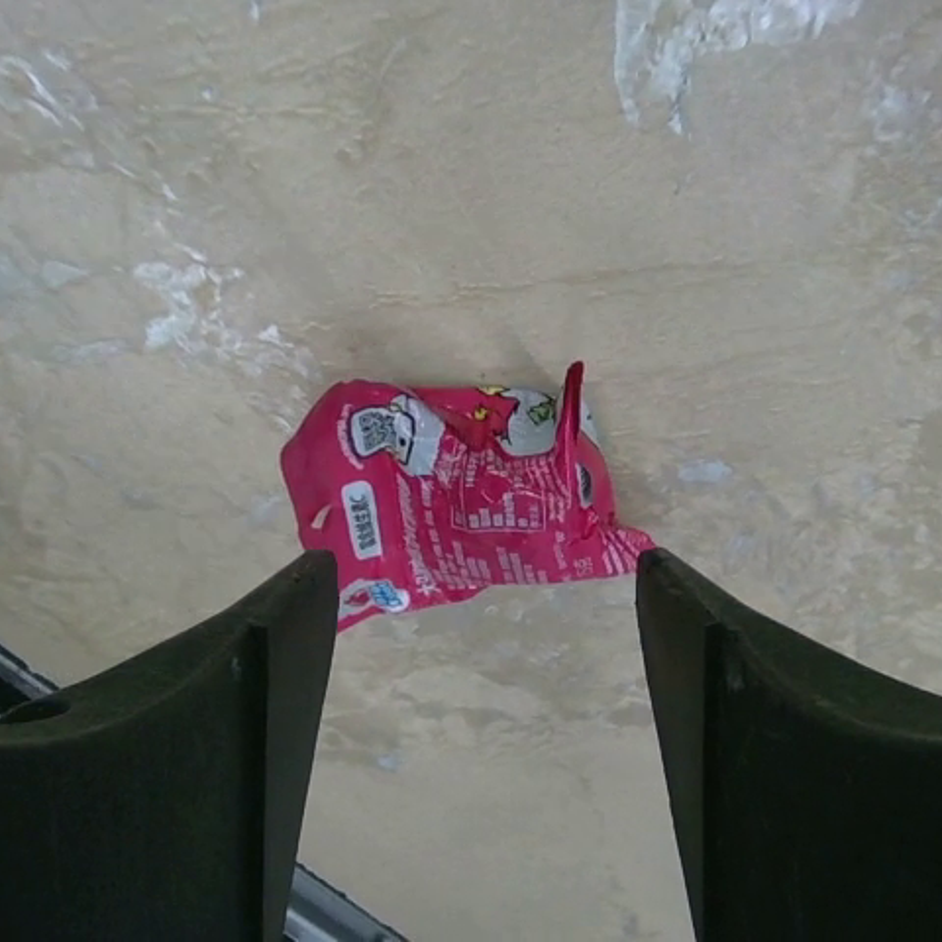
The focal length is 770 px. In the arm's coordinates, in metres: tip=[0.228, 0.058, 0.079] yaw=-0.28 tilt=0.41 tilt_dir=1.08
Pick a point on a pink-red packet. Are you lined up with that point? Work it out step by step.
Pink-red packet: at (442, 495)
Where the gripper would land: (471, 466)
Error right in the picture ≈ -0.008 m
Error up in the picture ≈ -0.009 m
Picture right, in the arm's axes = (cos(yaw), sin(yaw)) = (cos(-0.28), sin(-0.28)) = (0.961, -0.276)
Picture up, in the arm's axes = (-sin(yaw), cos(yaw)) = (0.276, 0.961)
Move = error right × picture right + error up × picture up = -0.008 × (0.961, -0.276) + (-0.009) × (0.276, 0.961) = (-0.010, -0.006) m
New position = tip + move = (0.228, 0.058) + (-0.010, -0.006) = (0.218, 0.052) m
Length of the move = √((-0.010)² + (-0.006)²) = 0.012 m
Lined up (within 0.02 m)? 0.012 < 0.02, so yes
